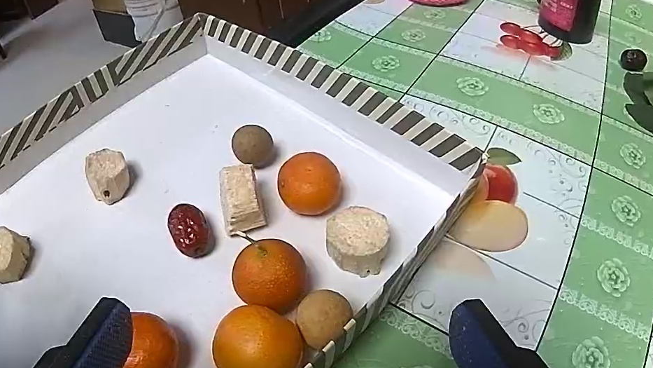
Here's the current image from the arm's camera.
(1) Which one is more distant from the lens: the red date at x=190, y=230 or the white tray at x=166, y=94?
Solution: The more distant is the white tray.
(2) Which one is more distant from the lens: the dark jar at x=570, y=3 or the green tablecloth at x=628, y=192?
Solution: The more distant is the dark jar.
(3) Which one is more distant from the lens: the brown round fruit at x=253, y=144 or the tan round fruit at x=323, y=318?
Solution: The more distant is the brown round fruit.
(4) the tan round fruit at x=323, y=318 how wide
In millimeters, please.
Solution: About 22 mm.
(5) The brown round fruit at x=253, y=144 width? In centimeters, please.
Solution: Somewhere near 2.3 cm.
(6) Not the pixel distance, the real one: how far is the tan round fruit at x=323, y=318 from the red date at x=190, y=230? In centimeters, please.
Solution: 7.9 cm or so.
